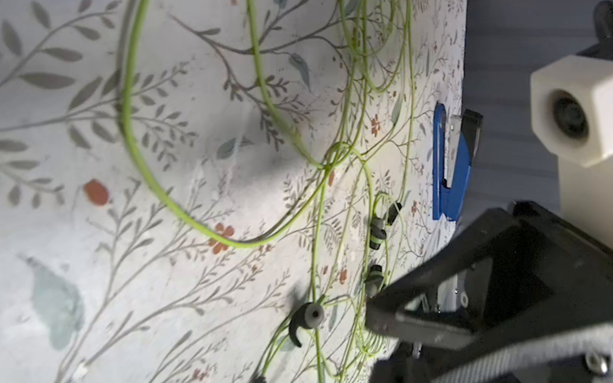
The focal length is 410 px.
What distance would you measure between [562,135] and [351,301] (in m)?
0.242

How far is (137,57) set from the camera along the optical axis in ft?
0.495

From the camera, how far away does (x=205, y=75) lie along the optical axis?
0.577 ft

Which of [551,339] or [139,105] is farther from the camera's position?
[139,105]

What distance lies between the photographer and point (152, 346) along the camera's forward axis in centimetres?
17.9

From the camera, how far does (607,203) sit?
0.132 metres

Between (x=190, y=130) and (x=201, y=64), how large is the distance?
25mm

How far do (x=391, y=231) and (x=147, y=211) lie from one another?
0.916ft

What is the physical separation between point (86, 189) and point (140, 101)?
0.032m

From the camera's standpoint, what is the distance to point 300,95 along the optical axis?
0.774 feet

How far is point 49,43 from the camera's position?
129mm

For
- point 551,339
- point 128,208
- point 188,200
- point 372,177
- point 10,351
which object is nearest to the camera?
point 551,339

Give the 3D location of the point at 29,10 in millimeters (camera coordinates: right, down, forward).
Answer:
(-71, -46, 123)

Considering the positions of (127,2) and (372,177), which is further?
(372,177)

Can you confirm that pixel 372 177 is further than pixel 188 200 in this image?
Yes

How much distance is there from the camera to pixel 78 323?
5.97 inches

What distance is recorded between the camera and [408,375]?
3.47 inches

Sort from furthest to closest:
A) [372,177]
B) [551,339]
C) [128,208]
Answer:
1. [372,177]
2. [128,208]
3. [551,339]

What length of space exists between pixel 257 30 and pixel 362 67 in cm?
12.0

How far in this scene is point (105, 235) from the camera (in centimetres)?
15.3

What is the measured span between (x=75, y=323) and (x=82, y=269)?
1.6 cm

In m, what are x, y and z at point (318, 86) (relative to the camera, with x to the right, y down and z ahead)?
(0.009, -0.061, 0.250)

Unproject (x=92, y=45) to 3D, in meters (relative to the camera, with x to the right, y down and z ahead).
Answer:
(-0.063, -0.042, 0.138)
